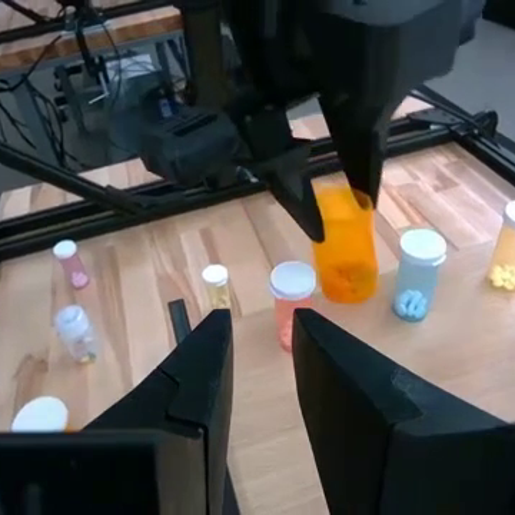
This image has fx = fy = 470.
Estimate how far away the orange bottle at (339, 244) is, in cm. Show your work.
True size ≈ 3.6 cm
Endpoints: (313, 247), (373, 241)
Apparent size = √((373 − 313)² + (247 − 241)²) = 60 px
Distance from the camera = focal length × true size ÷ apparent size = 470 × 3.6 ÷ 60 = 28.2 cm
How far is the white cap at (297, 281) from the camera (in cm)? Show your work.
True size ≈ 2.5 cm
Endpoints: (271, 281), (315, 281)
Apparent size = 315 − 271 = 44 px
Distance from the camera = focal length × true size ÷ apparent size = 470 × 2.5 ÷ 44 = 26.7 cm
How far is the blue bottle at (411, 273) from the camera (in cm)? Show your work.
True size ≈ 2.2 cm
Endpoints: (398, 272), (436, 277)
Apparent size = √((436 − 398)² + (277 − 272)²) = 38 px
Distance from the camera = focal length × true size ÷ apparent size = 470 × 2.2 ÷ 38 = 27.2 cm
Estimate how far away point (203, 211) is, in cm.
67.8
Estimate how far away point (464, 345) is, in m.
0.292
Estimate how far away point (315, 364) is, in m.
0.089
